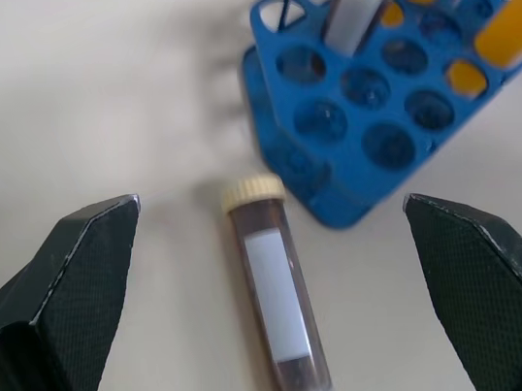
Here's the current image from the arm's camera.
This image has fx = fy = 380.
- Tell me the distance between the camera and the tube near [252, 204]. [mm]
= 181
- how long is the white label near [282, 318] actually, not in the image
[mm]
= 55
- Looking at the white label near [282, 318], how wide is it, in mm?
= 17
- What's the distance from my viewpoint to the cream cap near [263, 186], in mm?
= 183
- What's the distance from my viewpoint to the white label near [282, 318], in mm?
= 161
